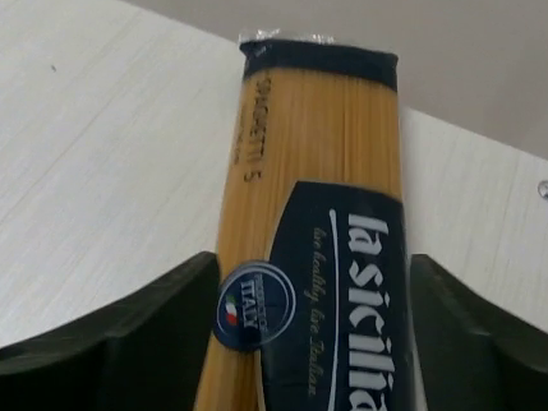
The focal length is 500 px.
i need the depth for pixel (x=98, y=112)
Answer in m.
0.247 meters
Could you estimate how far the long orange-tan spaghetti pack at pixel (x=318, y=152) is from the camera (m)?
0.201 meters
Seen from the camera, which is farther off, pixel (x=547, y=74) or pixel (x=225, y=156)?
pixel (x=547, y=74)
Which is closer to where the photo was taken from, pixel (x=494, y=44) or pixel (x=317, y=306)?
pixel (x=317, y=306)
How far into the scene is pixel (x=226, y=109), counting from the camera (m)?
0.251 meters
